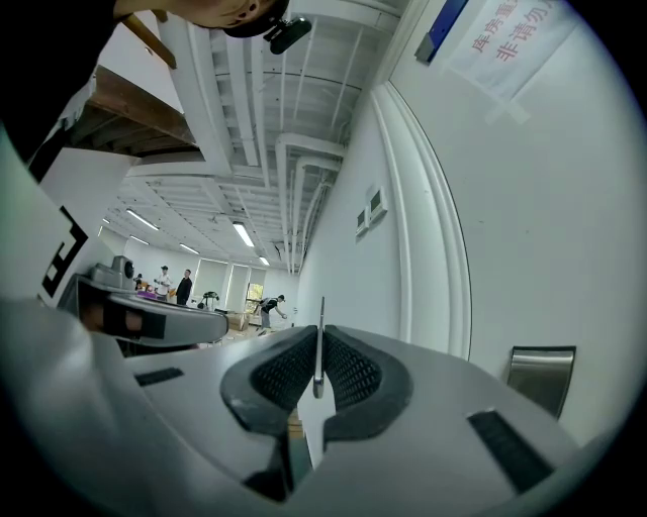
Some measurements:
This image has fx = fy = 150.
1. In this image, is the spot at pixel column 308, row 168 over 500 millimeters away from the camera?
yes
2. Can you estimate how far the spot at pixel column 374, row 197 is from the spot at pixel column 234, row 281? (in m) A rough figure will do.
4.18
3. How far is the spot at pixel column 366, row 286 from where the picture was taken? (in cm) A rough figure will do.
45
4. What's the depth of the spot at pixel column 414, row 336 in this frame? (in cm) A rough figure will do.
20
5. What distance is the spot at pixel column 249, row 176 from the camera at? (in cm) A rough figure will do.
146
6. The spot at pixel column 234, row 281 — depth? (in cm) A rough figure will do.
367
